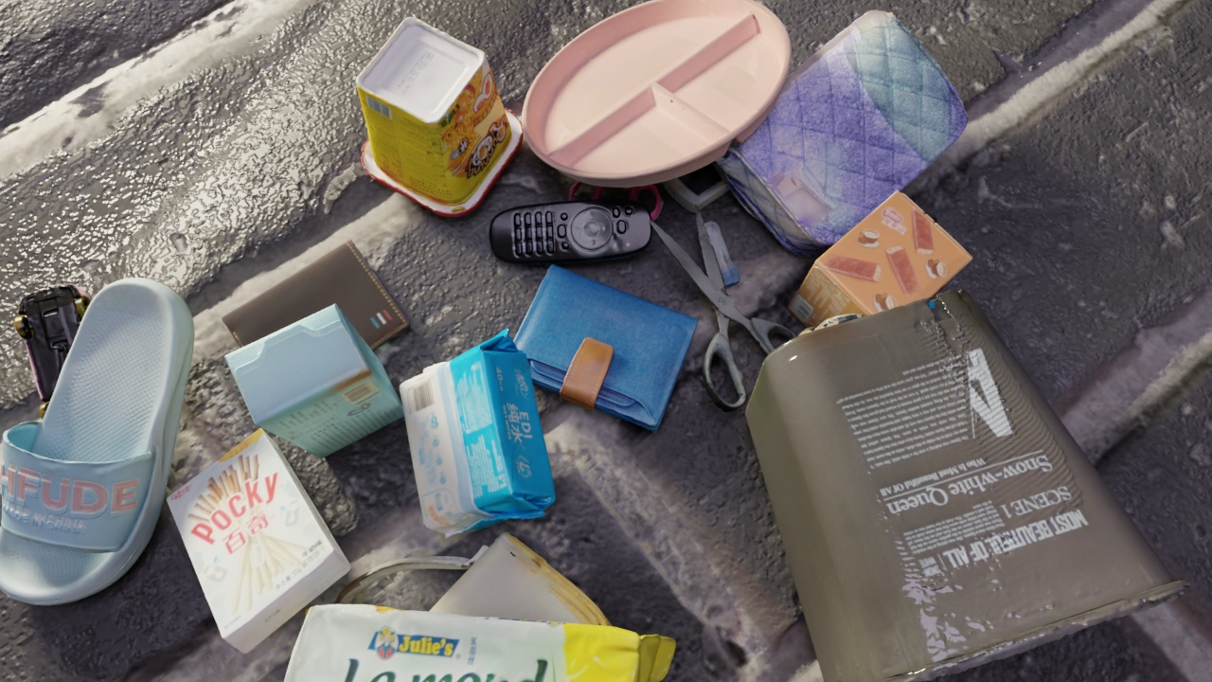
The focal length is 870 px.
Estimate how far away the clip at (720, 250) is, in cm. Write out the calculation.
Edges: (710, 221), (733, 285)
Real size across the view ≈ 5.7 cm
Size in the image = √((733 - 710)² + (285 - 221)²) = 68 px
Distance from the camera = focal length × real size / size in the image = 870 × 5.7 / 68 = 72.9 cm
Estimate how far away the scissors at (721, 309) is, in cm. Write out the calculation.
Edges: (663, 229), (724, 410)
Real size across the view ≈ 15.3 cm
Size in the image = √((724 - 663)² + (410 - 229)²) = 191 px
Distance from the camera = focal length × real size / size in the image = 870 × 15.3 / 191 = 69.7 cm
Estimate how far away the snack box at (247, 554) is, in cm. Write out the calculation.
Edges: (203, 470), (294, 615)
Real size across the view ≈ 12.0 cm
Size in the image = √((294 - 203)² + (615 - 470)²) = 171 px
Distance from the camera = focal length × real size / size in the image = 870 × 12.0 / 171 = 61.1 cm
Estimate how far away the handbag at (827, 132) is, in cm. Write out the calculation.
Edges: (752, 216), (930, 54)
Real size across the view ≈ 20.1 cm
Size in the image = √((930 - 752)² + (216 - 54)²) = 241 px
Distance from the camera = focal length × real size / size in the image = 870 × 20.1 / 241 = 72.6 cm
